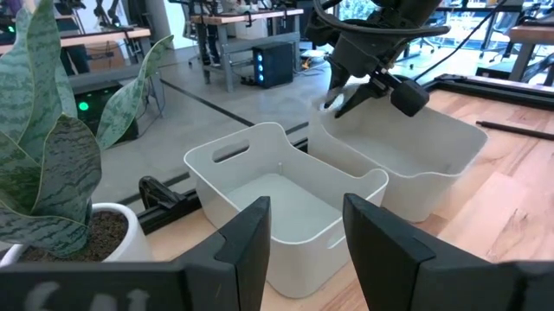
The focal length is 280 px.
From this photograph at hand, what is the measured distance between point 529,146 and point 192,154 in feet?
1.744

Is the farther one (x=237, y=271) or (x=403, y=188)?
(x=403, y=188)

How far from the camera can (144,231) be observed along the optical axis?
32.2 cm

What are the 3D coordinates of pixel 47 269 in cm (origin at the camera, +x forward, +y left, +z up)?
(3.5, 3.0, -1.4)

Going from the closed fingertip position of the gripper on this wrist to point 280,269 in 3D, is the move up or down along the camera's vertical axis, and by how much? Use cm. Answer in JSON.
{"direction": "down", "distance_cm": 7.2}

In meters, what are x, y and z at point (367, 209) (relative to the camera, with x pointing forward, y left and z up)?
(0.090, -0.028, -0.016)

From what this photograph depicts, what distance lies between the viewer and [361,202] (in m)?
0.097

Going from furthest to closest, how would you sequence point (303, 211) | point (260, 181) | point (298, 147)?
1. point (298, 147)
2. point (260, 181)
3. point (303, 211)

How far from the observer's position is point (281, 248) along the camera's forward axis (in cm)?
20.6

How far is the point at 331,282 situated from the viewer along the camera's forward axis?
261 millimetres

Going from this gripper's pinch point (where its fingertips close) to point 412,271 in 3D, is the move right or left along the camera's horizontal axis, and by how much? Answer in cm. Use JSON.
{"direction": "right", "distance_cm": 1.9}

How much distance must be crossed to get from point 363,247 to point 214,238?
1.80 inches

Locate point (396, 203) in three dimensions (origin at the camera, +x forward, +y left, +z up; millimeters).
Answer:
(311, -130, -50)

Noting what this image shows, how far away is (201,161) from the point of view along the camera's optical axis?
0.334 meters

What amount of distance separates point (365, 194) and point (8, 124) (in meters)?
0.285

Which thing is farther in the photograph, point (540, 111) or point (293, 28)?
point (293, 28)

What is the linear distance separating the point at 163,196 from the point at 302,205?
0.172 m

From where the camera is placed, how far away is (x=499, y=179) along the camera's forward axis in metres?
0.386

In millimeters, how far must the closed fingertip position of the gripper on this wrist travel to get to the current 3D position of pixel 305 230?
218

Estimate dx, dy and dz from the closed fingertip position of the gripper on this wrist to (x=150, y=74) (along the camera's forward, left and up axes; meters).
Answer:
(0.096, 0.106, 0.081)

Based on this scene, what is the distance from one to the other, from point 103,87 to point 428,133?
253.7 centimetres

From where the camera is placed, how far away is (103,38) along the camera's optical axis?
2189mm

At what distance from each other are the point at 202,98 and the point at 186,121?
2.136 ft

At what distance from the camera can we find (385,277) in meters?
0.073

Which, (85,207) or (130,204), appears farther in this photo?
(130,204)

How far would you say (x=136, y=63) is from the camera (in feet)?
9.045

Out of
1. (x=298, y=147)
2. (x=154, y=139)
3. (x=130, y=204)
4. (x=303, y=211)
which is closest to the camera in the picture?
(x=303, y=211)
